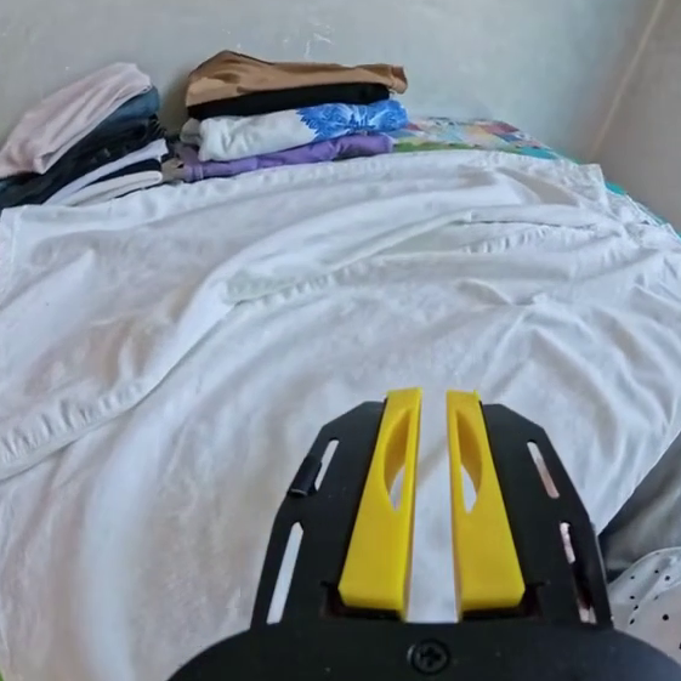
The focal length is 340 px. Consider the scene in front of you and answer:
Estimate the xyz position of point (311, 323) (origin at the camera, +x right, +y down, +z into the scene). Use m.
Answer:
(-0.033, -0.019, 0.389)

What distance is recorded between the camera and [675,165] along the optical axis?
118.6 cm

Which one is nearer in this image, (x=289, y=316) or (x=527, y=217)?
(x=289, y=316)

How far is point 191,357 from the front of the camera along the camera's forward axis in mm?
351

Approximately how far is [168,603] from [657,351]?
642 millimetres

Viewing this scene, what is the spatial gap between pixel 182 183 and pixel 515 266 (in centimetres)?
62.2

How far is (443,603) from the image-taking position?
205mm

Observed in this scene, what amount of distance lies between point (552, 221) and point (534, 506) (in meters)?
0.579

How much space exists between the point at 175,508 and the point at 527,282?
0.485 metres

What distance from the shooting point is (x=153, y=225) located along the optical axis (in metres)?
0.544

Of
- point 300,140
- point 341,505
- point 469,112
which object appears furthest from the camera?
point 469,112

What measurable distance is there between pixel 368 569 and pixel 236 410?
0.277m

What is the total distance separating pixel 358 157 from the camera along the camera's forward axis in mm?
779

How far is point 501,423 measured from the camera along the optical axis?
0.092 metres

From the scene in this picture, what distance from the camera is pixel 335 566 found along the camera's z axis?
0.205 feet

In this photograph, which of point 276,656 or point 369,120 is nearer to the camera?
point 276,656

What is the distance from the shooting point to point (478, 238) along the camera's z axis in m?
0.451

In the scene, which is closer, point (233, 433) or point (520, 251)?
point (233, 433)

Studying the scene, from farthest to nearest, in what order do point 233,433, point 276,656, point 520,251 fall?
point 520,251, point 233,433, point 276,656

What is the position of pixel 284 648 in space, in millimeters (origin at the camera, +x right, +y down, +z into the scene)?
(-14, 51, 44)

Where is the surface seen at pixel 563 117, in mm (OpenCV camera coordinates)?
(1088, -1280, 1390)

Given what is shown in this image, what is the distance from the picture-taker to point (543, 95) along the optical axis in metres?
1.267

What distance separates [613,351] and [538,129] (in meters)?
1.670
